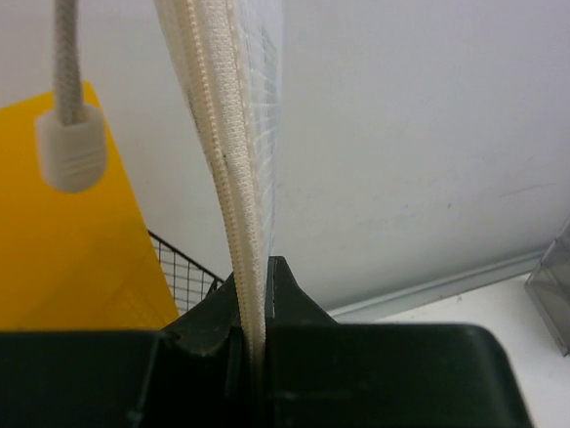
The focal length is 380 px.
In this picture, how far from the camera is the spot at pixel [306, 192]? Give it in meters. Approximately 0.486 meters.
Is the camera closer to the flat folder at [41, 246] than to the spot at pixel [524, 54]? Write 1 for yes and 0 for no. 1
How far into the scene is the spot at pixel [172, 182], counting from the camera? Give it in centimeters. Roughly 39.4 centimeters.
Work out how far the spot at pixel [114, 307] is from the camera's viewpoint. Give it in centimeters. It's 27.2 centimeters away.
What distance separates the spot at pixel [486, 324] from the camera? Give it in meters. I'd say 0.605 meters.
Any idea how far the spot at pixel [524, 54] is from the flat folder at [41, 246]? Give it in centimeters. Best guess: 61.1 centimeters.
